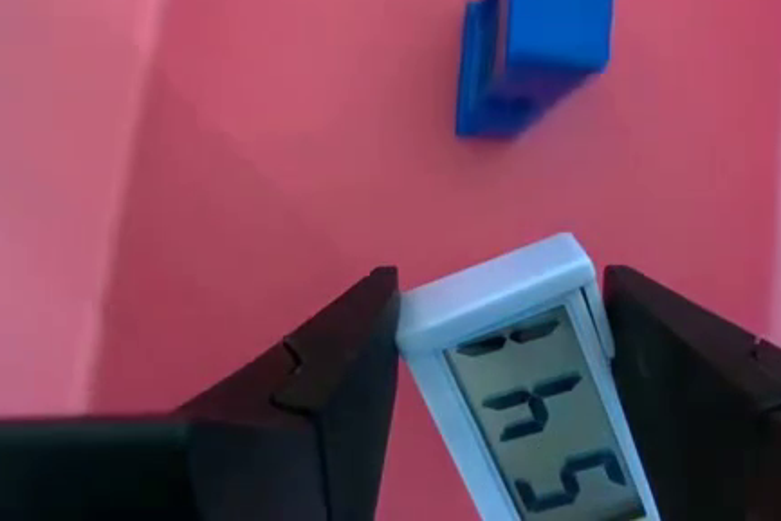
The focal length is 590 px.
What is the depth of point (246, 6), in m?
0.144
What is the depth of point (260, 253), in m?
0.140
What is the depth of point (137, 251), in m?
0.136
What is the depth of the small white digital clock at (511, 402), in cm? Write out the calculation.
Real size ≈ 3.0 cm
Edge pixels: (438, 423), (610, 376)
Size in pixels = √((610 − 438)² + (423 − 376)²) = 178 px
Depth = focal length × real size ÷ size in pixels = 590 × 3.0 ÷ 178 = 9.9 cm
